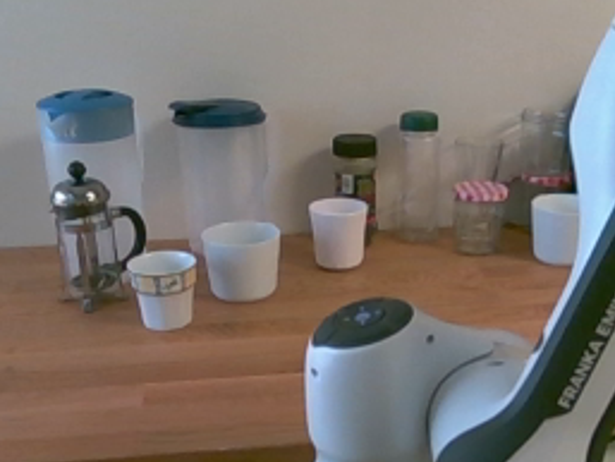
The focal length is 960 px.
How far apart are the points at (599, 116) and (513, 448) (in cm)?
20.2
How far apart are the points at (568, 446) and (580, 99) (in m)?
0.212
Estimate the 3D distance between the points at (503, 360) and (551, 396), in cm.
10.2
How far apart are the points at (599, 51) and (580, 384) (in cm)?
20.2
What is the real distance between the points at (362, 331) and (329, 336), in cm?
2.4
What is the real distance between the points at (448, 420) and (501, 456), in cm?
6.5
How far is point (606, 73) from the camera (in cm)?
56.2
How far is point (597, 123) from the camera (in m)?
0.562
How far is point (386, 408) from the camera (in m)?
0.634
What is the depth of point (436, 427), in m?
0.636
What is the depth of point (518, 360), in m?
0.659
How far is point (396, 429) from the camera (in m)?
0.643
